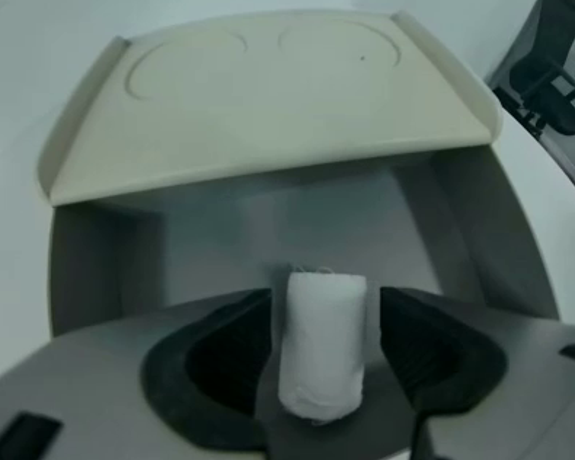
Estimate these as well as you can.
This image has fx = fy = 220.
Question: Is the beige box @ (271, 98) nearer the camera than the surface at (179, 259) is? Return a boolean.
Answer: true

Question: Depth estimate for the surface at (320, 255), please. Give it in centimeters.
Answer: I'd estimate 12.8 centimeters.

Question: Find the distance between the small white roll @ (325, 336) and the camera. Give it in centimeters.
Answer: Around 8.5 centimeters.

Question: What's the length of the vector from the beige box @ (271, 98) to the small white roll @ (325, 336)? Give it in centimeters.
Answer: About 10.3 centimeters apart.

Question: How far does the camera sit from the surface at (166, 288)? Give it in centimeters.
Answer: Estimated at 12.6 centimeters.

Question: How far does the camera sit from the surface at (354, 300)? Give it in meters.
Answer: That's 0.086 meters.

